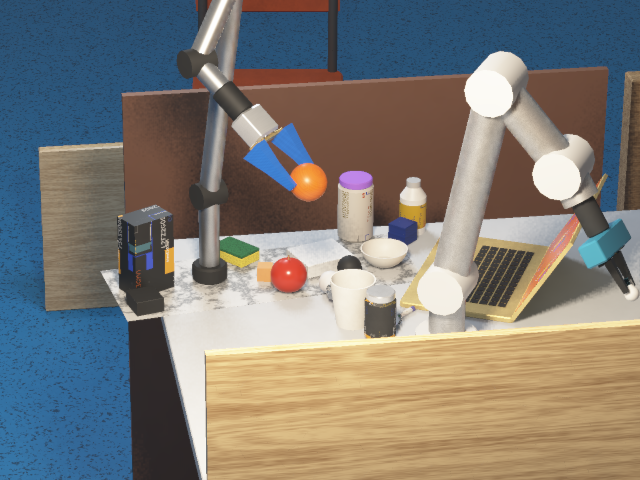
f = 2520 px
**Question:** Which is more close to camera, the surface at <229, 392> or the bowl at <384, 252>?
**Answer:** the surface at <229, 392>

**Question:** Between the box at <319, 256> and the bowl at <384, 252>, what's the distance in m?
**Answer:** 0.15 m

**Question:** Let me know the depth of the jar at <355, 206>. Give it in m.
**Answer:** 5.28 m

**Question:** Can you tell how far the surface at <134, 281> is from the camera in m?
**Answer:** 5.07 m

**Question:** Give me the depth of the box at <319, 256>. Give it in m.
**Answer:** 5.20 m

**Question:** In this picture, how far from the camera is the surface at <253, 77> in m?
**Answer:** 7.39 m

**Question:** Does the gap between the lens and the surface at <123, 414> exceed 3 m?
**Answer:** yes

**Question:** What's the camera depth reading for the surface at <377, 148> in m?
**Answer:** 5.71 m

